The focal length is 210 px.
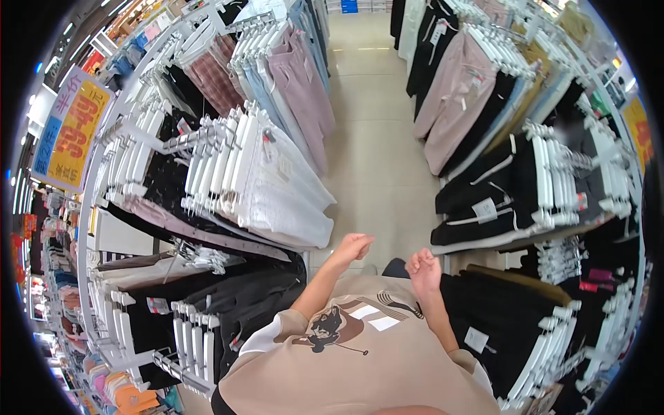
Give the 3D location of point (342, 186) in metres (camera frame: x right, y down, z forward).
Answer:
(0.074, -0.174, 1.679)

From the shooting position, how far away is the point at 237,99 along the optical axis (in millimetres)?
890

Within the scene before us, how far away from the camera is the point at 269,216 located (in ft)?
1.840

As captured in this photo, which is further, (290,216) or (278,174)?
(290,216)

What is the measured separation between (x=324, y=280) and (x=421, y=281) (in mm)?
239

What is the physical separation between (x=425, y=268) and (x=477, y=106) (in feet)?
2.366

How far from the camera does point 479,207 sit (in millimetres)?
648

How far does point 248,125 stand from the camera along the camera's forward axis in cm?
46.9

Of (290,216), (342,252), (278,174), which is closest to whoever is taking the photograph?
(342,252)

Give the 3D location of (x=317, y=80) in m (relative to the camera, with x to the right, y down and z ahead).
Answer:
(-0.090, -0.724, 1.042)

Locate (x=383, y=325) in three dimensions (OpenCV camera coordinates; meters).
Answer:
(0.085, 0.197, 0.311)

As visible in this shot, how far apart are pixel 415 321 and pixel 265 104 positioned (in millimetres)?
925

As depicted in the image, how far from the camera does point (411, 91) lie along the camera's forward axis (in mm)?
1497

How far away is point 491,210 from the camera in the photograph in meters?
0.565

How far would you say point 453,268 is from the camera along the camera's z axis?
1.316 meters

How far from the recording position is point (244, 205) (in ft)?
1.557

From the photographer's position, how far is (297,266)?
1.377m

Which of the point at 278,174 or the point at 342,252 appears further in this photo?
the point at 278,174

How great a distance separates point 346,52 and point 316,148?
1616 mm

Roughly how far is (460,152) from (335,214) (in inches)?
38.82

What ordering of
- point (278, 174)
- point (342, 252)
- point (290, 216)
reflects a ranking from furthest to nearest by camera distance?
1. point (290, 216)
2. point (278, 174)
3. point (342, 252)

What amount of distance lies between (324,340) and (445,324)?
326 millimetres
